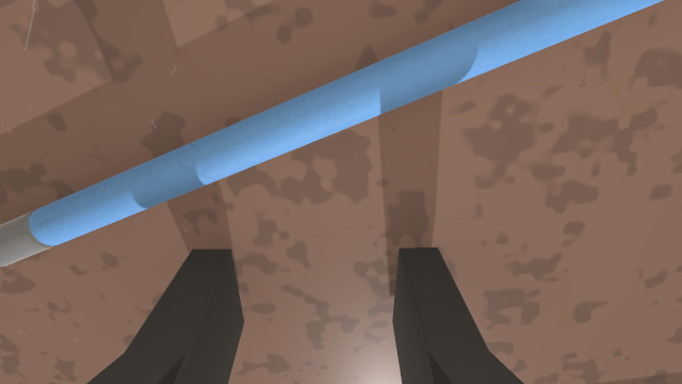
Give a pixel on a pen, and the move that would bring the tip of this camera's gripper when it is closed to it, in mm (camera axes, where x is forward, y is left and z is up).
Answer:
(313, 116), offset (-22, -1, 31)

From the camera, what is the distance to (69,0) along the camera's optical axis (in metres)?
0.059

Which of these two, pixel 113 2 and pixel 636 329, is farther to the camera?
pixel 636 329

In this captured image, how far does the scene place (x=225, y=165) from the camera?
63 mm

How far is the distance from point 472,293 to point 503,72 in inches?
1.86

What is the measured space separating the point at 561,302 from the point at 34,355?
0.126 meters

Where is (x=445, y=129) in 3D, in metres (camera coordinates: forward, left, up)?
(0.067, -0.018, 0.011)

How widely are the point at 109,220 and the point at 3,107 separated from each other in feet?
0.085

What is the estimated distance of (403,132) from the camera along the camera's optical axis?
0.222ft

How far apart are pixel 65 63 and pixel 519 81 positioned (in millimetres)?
74

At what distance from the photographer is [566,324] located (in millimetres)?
89

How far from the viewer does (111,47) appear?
62 mm

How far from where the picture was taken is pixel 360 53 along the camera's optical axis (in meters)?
0.062

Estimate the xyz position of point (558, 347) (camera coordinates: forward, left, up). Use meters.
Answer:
(0.092, -0.052, -0.037)

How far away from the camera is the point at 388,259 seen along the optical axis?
81 mm

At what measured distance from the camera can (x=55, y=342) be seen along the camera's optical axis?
0.093 metres
